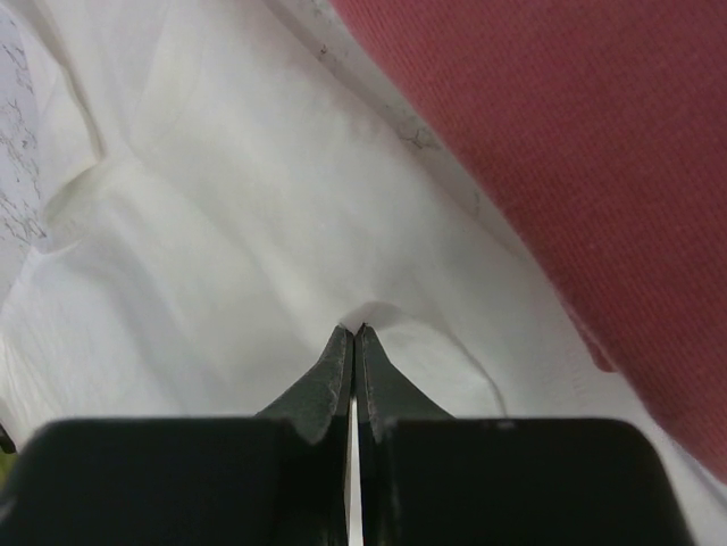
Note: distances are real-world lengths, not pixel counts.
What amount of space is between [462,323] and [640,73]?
11.8 centimetres

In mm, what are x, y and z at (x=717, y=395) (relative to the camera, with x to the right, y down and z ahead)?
(44, 15, 54)

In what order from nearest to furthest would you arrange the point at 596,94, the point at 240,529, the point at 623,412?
the point at 240,529 < the point at 596,94 < the point at 623,412

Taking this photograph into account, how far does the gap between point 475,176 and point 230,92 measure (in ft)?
0.507

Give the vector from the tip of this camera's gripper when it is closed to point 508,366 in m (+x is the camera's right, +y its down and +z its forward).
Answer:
(0.053, 0.012, 0.005)

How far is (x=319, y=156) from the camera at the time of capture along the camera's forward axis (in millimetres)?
169

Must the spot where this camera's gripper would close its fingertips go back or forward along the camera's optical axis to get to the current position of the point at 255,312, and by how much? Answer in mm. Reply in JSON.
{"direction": "forward", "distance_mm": 69}

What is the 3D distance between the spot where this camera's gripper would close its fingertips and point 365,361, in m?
0.039

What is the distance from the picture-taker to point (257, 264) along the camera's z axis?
20.6 centimetres

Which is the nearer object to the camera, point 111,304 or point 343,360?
point 343,360

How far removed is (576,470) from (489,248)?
119 millimetres

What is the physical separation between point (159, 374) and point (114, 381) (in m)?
0.068

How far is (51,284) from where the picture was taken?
337mm

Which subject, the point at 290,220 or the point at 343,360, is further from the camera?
the point at 290,220

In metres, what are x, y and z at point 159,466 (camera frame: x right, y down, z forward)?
(-0.015, 0.014, 0.032)

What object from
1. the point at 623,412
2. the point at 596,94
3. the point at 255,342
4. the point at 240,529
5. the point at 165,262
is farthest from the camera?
the point at 165,262

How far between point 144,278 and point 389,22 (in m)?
0.244

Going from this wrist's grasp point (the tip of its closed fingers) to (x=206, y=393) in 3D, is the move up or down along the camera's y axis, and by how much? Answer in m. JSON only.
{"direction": "down", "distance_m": 0.051}

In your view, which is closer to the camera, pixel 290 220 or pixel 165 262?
pixel 290 220

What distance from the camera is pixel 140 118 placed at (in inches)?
8.72

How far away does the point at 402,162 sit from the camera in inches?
5.99

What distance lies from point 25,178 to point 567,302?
36.7 cm

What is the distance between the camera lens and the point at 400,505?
0.031 meters

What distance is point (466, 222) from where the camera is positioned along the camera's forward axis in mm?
147

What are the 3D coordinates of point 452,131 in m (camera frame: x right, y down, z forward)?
(0.013, -0.020, 0.061)

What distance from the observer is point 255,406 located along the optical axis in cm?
24.2

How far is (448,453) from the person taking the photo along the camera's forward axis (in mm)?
32
